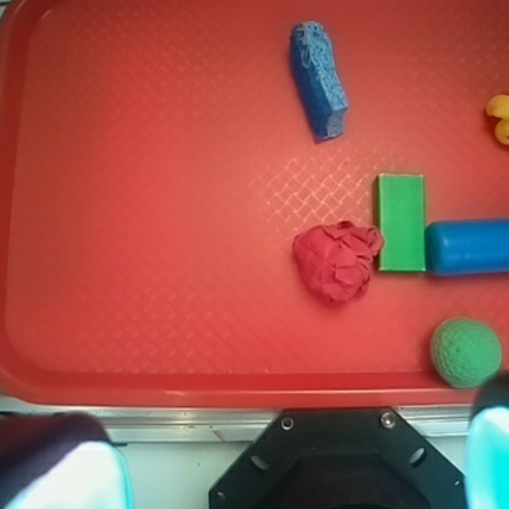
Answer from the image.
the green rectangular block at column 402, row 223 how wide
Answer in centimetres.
The green rectangular block at column 402, row 223: about 3.2 cm.
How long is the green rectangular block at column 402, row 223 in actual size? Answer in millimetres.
About 64 mm, I think.
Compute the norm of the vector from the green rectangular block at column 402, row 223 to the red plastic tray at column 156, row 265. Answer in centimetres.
Roughly 16.2 cm.
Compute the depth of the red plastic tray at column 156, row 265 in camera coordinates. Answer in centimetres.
It's about 30.2 cm away.
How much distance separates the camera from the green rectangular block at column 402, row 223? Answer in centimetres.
The camera is 29.5 cm from the green rectangular block at column 402, row 223.
